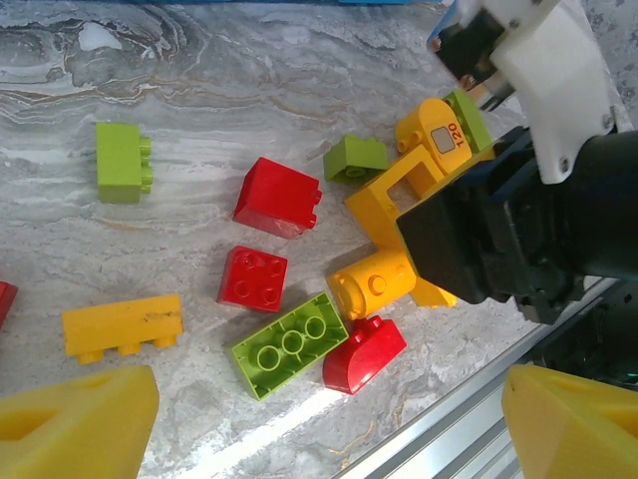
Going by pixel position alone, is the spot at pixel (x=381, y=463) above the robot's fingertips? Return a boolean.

False.

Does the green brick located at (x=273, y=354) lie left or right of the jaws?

Left.

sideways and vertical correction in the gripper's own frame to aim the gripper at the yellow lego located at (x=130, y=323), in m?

Left by 0.089 meters; down by 0.037 meters.

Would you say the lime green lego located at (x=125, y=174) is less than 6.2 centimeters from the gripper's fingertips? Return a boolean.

False

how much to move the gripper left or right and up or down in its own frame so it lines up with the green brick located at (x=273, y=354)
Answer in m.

Left by 0.030 meters; down by 0.076 meters.

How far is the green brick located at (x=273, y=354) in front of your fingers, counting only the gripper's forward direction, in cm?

9.5 centimeters.

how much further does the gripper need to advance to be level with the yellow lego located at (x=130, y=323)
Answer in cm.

7.1 centimeters.

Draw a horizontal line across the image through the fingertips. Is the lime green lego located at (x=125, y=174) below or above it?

Above.

